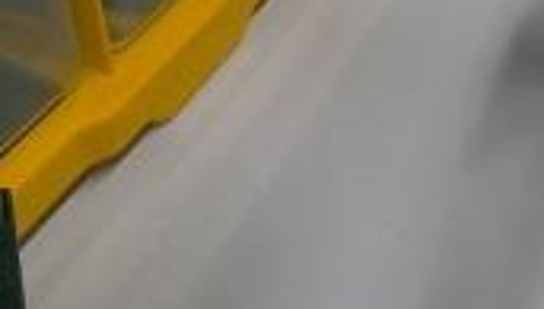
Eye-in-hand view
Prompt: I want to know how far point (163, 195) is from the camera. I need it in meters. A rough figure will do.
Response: 0.20 meters

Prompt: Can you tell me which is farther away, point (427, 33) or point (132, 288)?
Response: point (427, 33)

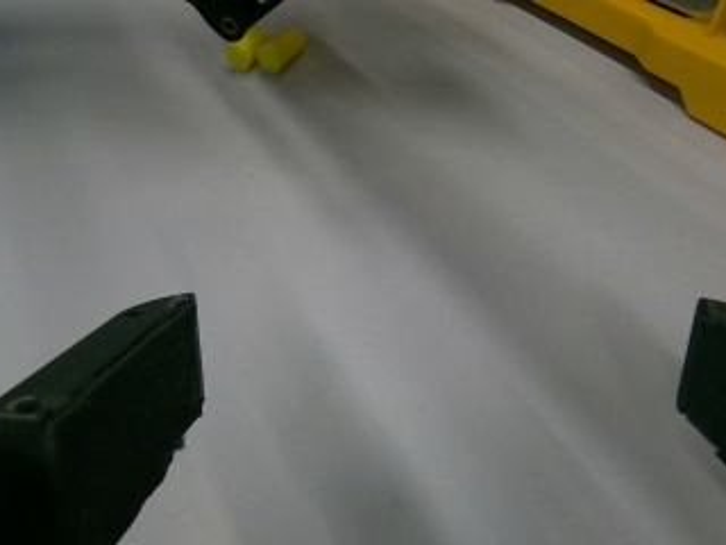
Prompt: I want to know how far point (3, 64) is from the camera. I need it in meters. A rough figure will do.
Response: 0.27 meters

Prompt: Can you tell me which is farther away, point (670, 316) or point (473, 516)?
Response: point (670, 316)

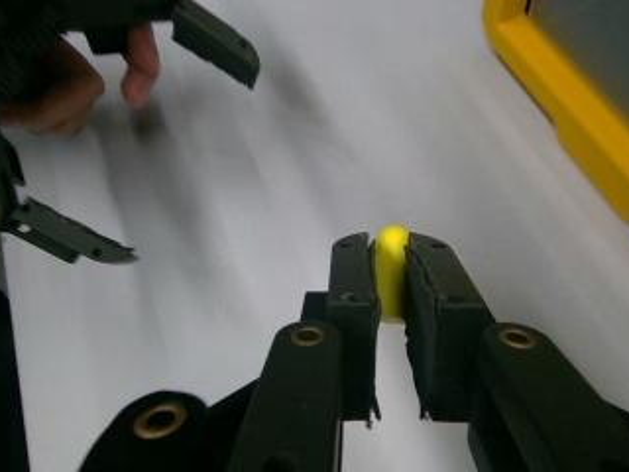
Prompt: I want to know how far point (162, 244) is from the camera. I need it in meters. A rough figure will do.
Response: 0.23 meters

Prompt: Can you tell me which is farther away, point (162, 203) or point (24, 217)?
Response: point (162, 203)

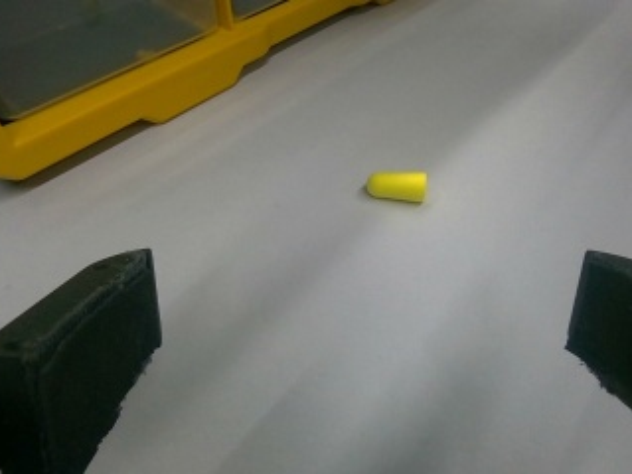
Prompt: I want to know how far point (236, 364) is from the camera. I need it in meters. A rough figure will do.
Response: 0.14 meters

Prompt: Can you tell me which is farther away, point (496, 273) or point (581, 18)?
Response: point (581, 18)

